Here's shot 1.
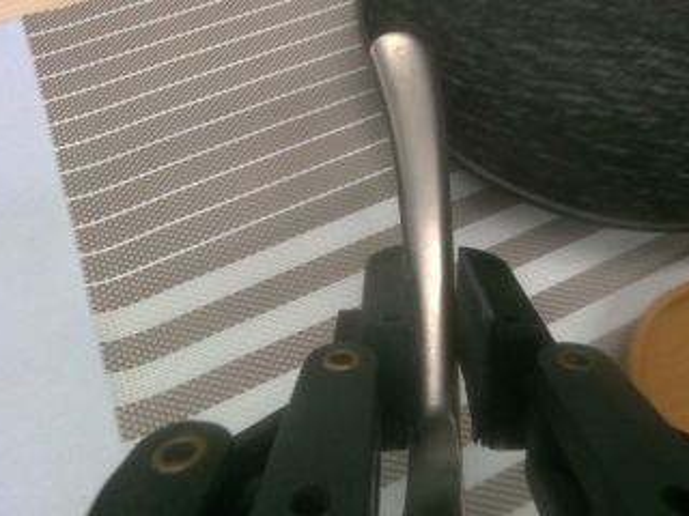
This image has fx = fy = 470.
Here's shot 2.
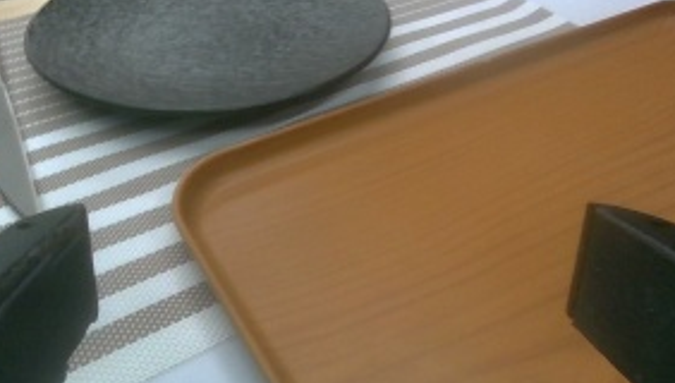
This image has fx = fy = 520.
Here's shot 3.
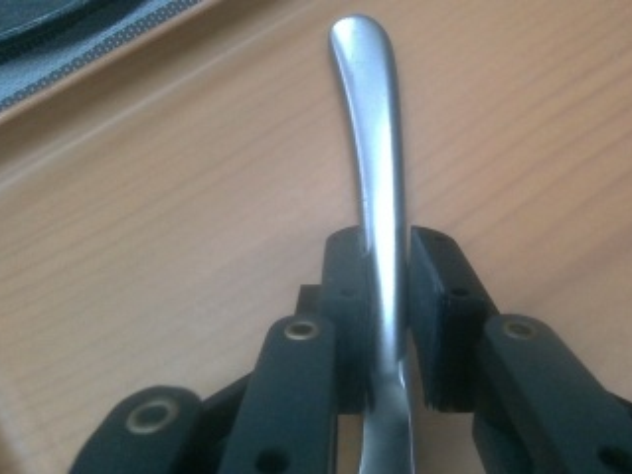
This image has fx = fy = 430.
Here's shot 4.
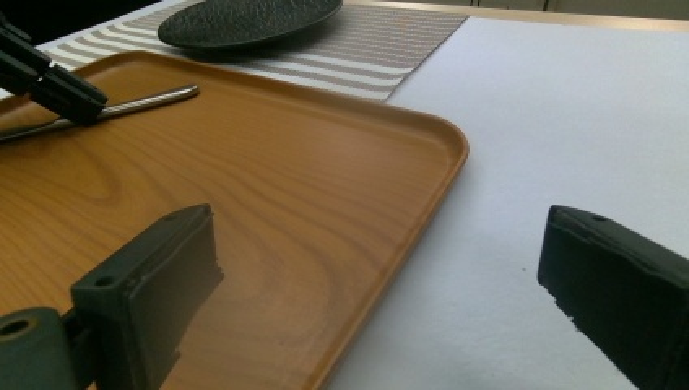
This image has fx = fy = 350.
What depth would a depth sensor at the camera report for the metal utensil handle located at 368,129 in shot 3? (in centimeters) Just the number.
10.7
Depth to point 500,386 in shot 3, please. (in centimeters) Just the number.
6.1
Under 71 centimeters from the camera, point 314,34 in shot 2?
Yes.
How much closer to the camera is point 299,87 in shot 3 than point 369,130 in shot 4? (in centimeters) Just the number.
10.5
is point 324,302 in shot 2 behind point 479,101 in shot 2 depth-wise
No.
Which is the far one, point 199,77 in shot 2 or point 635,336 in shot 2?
point 199,77 in shot 2
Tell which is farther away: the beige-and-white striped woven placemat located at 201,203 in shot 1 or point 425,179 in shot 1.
beige-and-white striped woven placemat located at 201,203 in shot 1
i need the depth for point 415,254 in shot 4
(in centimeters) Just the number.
16.8
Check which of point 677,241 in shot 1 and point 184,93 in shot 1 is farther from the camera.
point 184,93 in shot 1
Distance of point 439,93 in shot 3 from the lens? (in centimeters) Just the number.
12.9
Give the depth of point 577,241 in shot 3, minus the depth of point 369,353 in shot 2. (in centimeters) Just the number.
-5.2
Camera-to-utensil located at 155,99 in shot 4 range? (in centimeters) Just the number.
28.7
